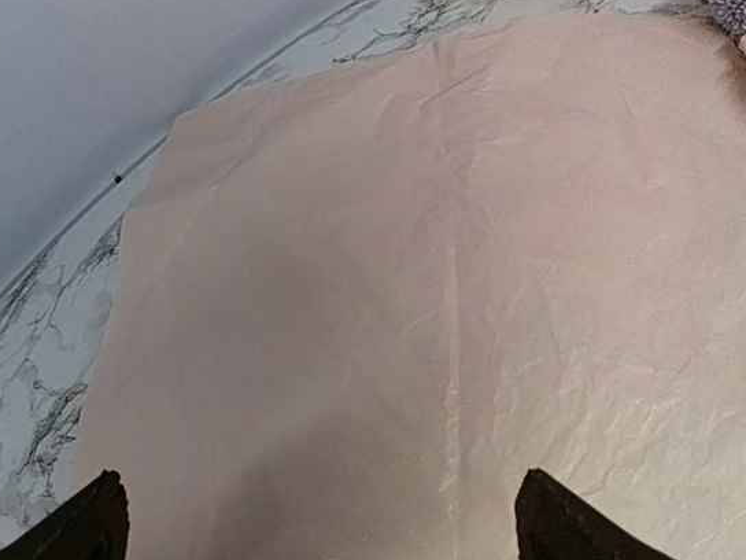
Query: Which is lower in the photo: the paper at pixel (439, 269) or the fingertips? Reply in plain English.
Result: The fingertips are lower in the photo.
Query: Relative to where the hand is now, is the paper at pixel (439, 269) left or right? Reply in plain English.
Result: To bring the tool in line with the paper at pixel (439, 269), nudge it right.
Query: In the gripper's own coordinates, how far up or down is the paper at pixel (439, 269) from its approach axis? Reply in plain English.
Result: In the gripper's frame, the vertical correction needed to align with the paper at pixel (439, 269) is 0.9 inches down.
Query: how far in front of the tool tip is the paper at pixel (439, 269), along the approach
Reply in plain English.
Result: Moving straight along its axis, the tool tip reaches the level of the paper at pixel (439, 269) after 6.7 inches.
